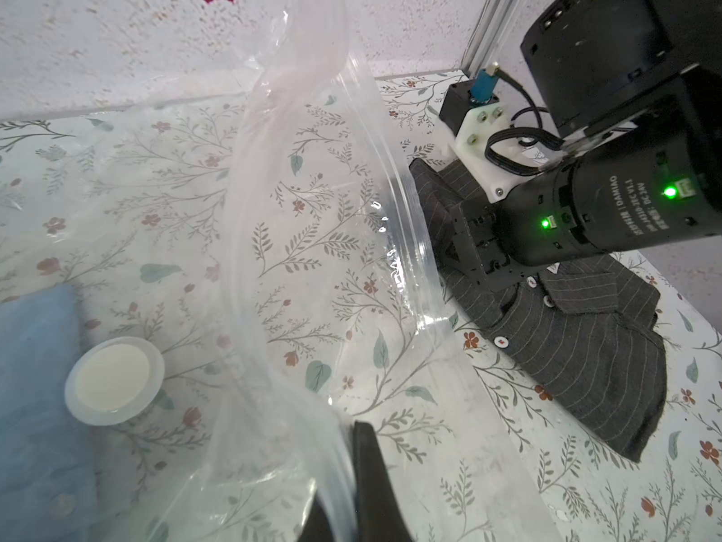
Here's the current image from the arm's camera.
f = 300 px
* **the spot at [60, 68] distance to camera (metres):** 0.309
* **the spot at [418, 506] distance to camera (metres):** 0.209
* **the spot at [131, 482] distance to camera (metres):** 0.188
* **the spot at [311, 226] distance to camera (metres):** 0.304
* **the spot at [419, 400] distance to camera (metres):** 0.241
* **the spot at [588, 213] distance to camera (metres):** 0.159
